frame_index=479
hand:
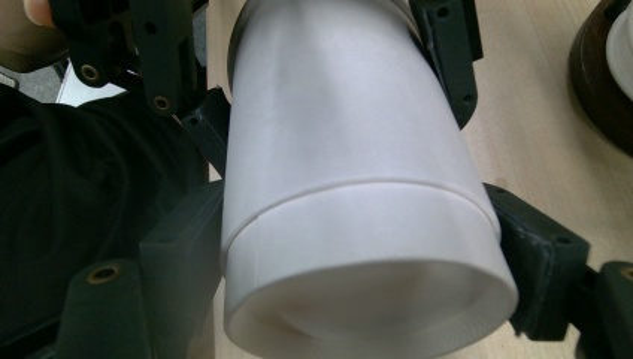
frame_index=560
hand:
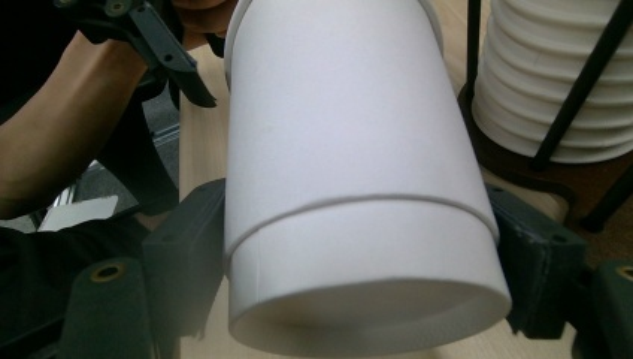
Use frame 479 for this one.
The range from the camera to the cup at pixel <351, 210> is 0.050 m.
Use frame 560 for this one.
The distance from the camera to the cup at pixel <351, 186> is 0.052 m.
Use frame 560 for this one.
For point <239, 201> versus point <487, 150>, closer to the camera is point <239, 201>.
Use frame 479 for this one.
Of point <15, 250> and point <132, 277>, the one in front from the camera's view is point <132, 277>.
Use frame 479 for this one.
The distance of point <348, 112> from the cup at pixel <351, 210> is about 0.020 m.
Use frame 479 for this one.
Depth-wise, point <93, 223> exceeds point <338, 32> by 0.169 m.
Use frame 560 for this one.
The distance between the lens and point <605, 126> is 0.144 m.
